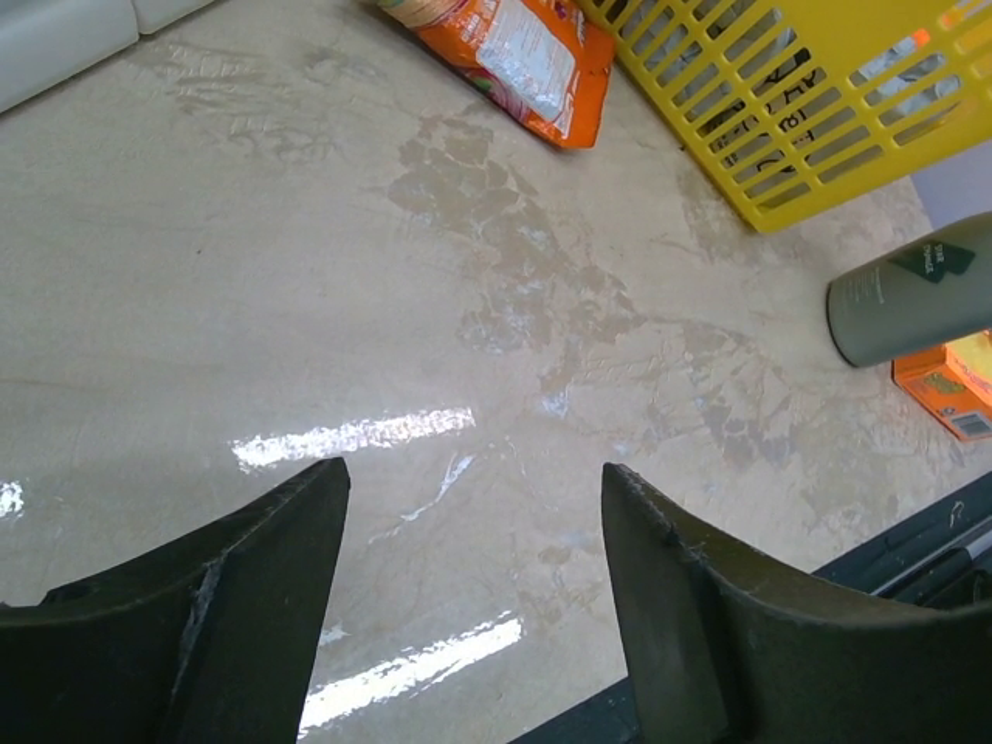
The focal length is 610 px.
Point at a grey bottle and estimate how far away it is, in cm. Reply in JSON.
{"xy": [915, 287], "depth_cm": 42.1}
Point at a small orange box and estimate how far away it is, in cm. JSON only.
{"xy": [949, 388], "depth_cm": 48.6}
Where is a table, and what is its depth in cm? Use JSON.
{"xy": [233, 309], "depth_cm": 25.6}
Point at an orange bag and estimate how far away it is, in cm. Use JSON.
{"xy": [512, 55], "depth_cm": 34.9}
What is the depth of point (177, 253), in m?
0.252
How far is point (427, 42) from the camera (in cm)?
34.2
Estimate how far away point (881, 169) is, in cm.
37.0
